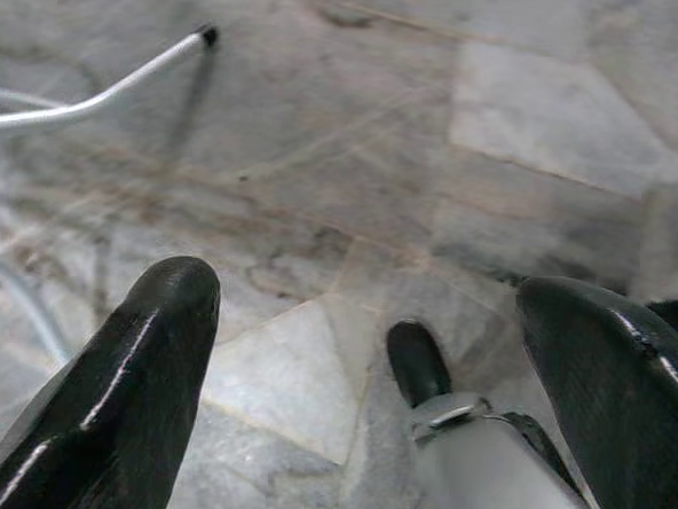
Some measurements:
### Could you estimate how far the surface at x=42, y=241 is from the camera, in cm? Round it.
Approx. 75 cm

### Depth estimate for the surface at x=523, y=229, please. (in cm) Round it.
Approx. 64 cm

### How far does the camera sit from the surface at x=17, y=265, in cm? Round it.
Approx. 75 cm

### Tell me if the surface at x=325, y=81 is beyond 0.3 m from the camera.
Yes

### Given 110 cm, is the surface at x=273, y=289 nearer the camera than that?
Yes

